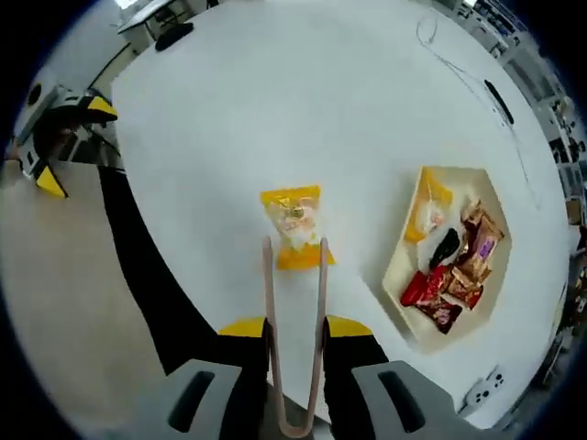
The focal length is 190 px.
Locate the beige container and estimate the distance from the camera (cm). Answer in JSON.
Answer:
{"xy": [404, 266], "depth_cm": 16.9}

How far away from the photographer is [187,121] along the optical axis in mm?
191

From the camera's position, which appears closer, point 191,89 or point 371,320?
point 371,320

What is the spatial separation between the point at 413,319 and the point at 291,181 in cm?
18.7

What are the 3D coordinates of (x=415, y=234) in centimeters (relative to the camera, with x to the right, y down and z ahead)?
(10.7, 0.7, 15.2)

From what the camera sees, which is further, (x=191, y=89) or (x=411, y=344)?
(x=191, y=89)

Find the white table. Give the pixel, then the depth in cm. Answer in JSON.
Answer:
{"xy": [275, 101], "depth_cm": 18.8}

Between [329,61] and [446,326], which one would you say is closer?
[446,326]

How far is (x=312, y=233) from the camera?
172mm

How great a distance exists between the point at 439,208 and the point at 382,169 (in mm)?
72

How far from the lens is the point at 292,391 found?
0.17 meters

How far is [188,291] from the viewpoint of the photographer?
0.18 m

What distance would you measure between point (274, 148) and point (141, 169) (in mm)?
185

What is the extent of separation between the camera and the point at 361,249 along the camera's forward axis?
0.583 feet

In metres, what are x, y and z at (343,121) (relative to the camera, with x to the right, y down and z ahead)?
(0.051, -0.115, 0.184)

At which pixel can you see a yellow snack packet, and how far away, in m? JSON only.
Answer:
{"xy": [293, 222], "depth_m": 0.166}

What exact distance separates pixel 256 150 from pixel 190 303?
0.596 feet

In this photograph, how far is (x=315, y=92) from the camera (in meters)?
0.19

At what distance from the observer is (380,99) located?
185 millimetres

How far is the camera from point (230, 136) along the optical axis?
18.8 cm
